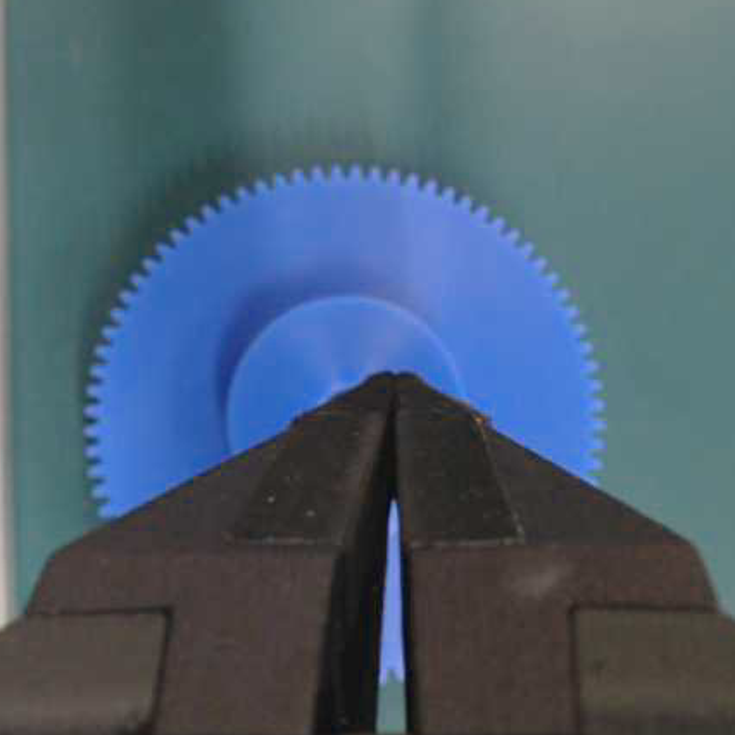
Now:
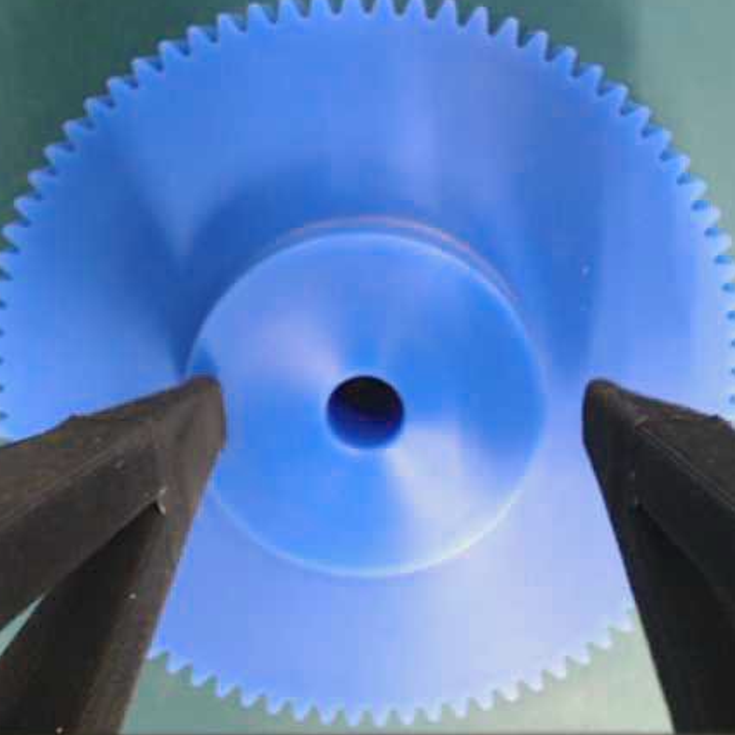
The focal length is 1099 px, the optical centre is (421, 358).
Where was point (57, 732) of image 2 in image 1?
on the gripper
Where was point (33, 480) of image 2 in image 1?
on the gripper
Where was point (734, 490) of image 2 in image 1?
on the gripper
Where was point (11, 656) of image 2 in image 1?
on the gripper
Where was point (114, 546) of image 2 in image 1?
on the gripper
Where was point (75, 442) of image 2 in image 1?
on the gripper
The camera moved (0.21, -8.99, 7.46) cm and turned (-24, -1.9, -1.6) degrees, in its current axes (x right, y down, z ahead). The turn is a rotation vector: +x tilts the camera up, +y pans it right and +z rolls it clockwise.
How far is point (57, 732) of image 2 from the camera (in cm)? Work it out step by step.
Same point in image 1: it moves with the camera, so can't triangulate
Estimated depth ~ 12.0 cm
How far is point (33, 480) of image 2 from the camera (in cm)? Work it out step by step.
Same point in image 1: it moves with the camera, so can't triangulate
Estimated depth ~ 11.5 cm
